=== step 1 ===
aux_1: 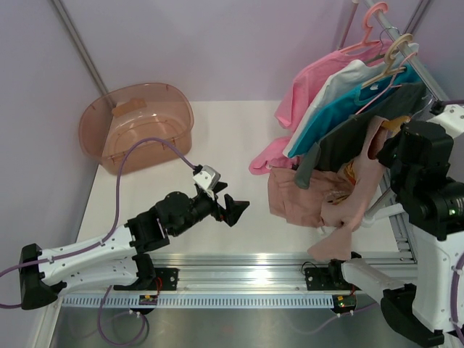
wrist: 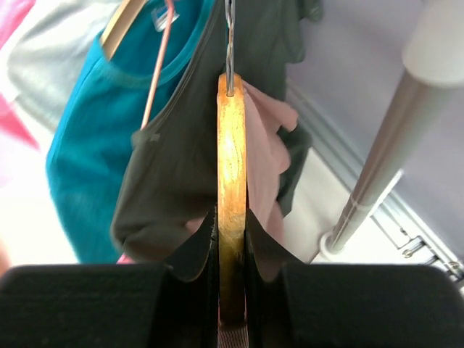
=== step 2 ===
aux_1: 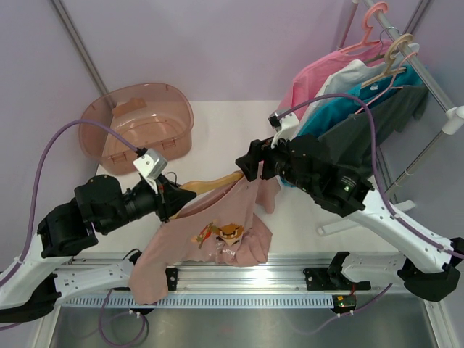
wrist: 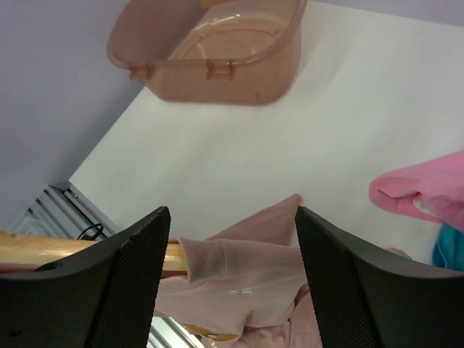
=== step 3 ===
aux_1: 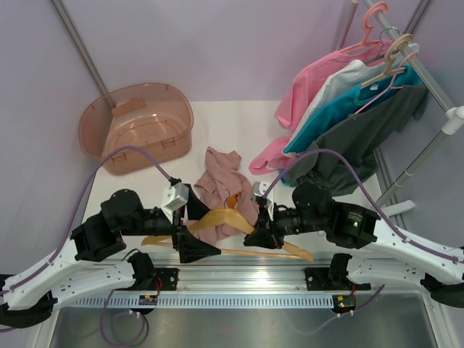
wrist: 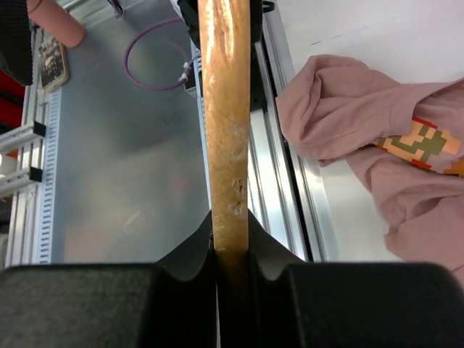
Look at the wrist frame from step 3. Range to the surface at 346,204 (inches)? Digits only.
14.7

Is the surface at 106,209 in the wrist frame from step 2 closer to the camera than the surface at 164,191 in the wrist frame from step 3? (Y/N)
N.

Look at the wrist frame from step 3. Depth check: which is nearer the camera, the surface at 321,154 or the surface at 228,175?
surface at 228,175

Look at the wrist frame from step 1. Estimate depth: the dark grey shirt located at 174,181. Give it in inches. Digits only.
12.7

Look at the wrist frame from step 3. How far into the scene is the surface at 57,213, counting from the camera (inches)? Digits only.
21.8

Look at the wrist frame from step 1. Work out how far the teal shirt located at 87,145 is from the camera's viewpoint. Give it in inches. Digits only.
10.4

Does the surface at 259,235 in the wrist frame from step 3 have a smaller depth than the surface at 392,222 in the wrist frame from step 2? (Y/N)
Y.

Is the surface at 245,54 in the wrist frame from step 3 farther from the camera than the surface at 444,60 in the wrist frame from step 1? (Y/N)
N.

